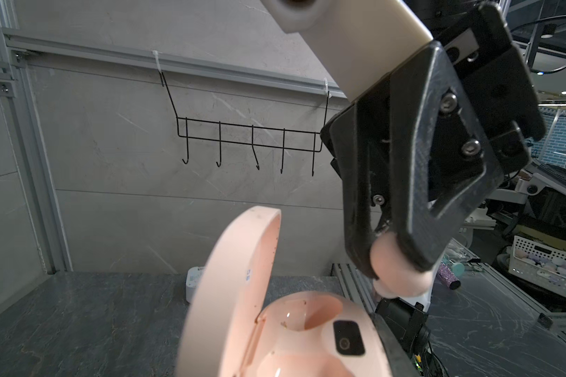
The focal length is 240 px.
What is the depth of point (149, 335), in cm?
45.5
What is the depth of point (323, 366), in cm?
6.4
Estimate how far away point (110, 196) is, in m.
0.600
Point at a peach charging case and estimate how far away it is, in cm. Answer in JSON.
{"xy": [302, 368], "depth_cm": 6.3}
